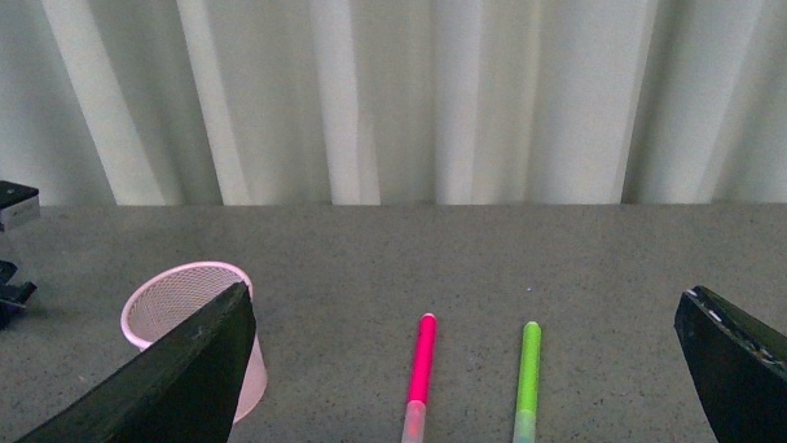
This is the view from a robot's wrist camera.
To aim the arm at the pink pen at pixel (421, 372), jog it 0 inches left and 11 inches down.
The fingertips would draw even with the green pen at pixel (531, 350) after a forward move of 9 inches.
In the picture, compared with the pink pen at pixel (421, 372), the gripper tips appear higher.
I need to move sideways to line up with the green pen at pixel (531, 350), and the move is 4 inches right.
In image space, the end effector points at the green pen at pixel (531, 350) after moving down.
